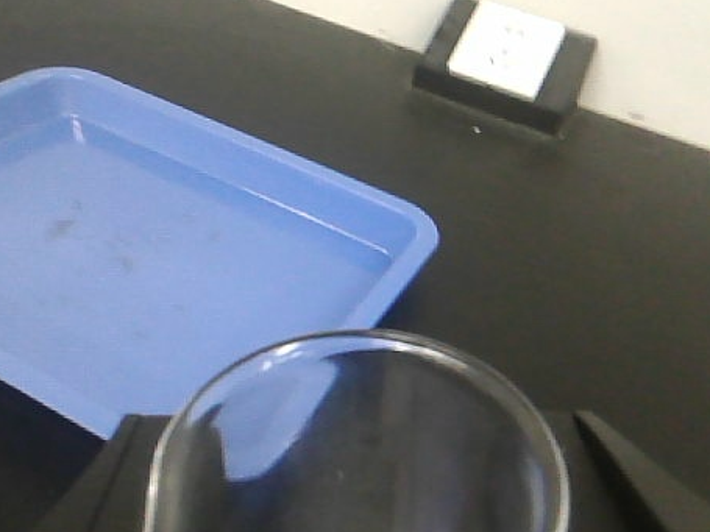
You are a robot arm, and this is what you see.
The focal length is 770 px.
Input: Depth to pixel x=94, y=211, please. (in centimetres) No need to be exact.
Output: Approximately 50cm.
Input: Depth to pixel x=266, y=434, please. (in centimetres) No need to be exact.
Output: Approximately 11cm.
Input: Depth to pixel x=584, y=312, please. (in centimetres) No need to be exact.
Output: Approximately 50cm.
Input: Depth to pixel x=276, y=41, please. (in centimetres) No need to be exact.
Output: Approximately 78cm.
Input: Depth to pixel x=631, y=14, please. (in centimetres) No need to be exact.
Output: Approximately 71cm.
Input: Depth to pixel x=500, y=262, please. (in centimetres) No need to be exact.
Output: Approximately 53cm.
